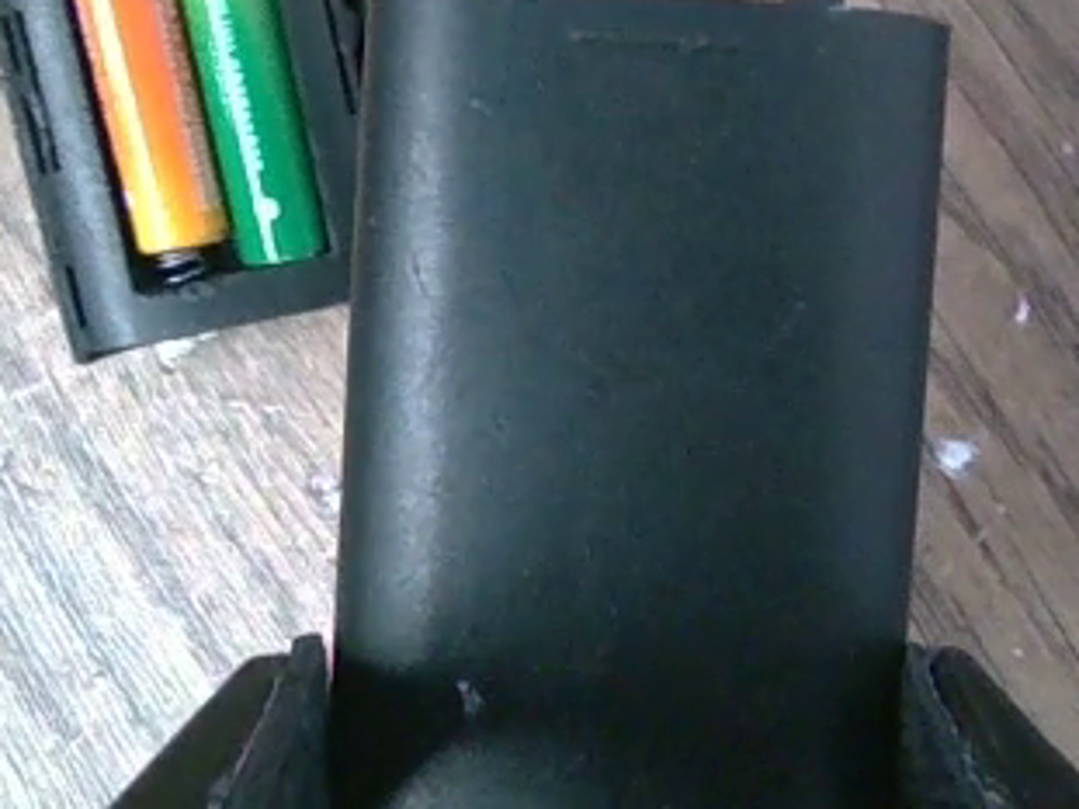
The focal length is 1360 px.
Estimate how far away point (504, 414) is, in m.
0.087
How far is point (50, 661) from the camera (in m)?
0.159
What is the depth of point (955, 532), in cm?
14.7
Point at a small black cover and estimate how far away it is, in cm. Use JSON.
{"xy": [636, 456], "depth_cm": 8.7}
